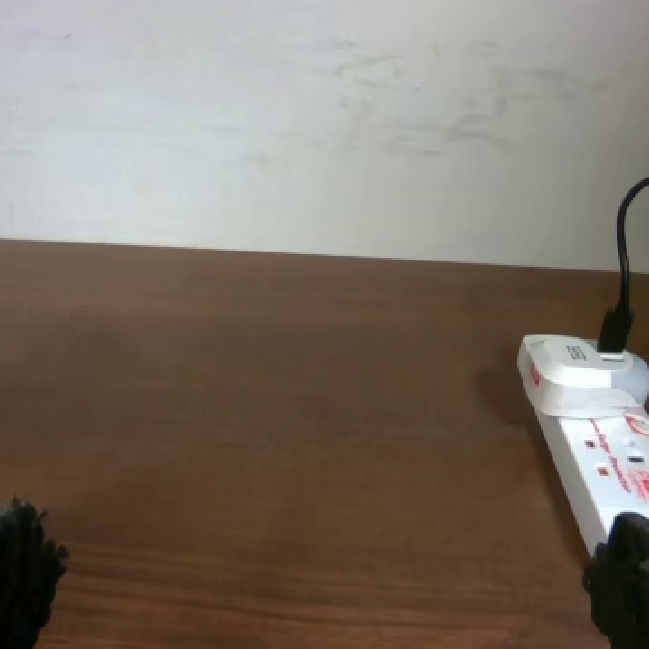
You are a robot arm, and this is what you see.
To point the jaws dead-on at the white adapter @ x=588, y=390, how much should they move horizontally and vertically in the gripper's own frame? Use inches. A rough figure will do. 6 inches to the right; 4 inches down.
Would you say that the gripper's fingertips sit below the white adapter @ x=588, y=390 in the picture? Yes.
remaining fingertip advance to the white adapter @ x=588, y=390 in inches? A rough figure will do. 9 inches.
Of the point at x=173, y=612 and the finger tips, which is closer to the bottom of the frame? The point at x=173, y=612.
